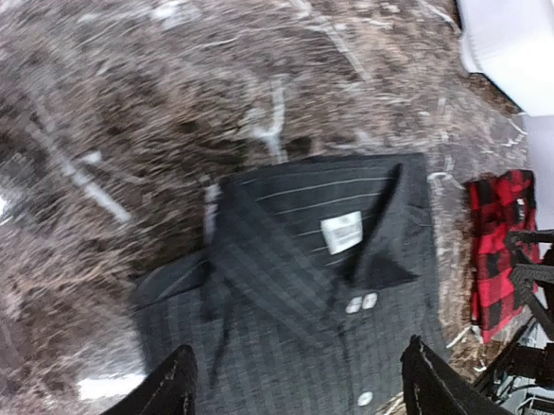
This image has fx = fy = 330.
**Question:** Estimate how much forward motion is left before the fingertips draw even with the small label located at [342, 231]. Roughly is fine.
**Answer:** approximately 12cm

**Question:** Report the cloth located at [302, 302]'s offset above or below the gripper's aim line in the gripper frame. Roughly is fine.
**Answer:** down: 5cm

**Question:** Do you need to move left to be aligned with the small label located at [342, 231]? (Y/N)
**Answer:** N

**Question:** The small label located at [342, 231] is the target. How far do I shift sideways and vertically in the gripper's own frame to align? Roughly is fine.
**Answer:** right: 3cm, down: 2cm

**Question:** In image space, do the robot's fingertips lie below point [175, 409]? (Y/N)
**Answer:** N

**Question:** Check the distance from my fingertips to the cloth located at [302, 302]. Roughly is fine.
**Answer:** approximately 9cm

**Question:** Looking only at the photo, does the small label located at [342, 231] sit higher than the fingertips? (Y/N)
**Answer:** Y

